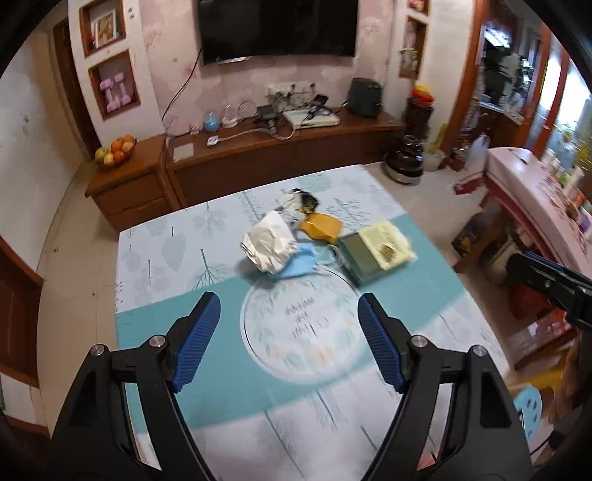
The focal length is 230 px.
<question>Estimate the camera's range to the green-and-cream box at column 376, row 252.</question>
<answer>The green-and-cream box at column 376, row 252 sits about 0.439 m away.</answer>
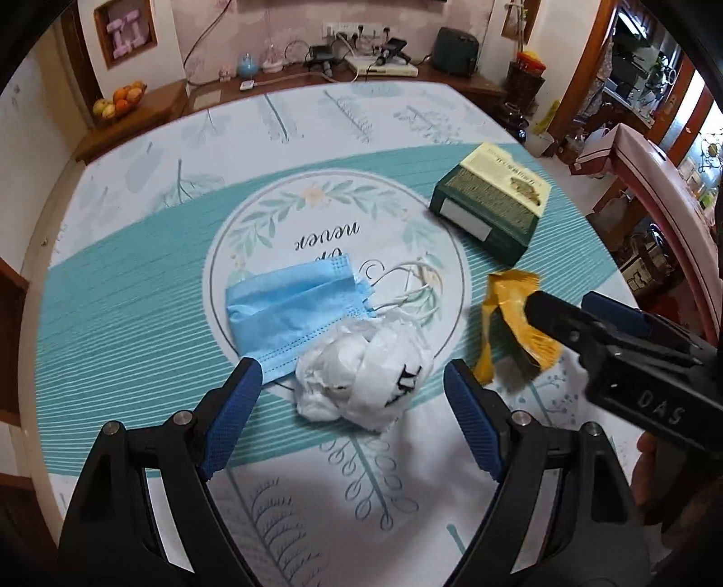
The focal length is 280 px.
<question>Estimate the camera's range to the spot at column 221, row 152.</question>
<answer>The spot at column 221, row 152 sits about 0.267 m away.</answer>
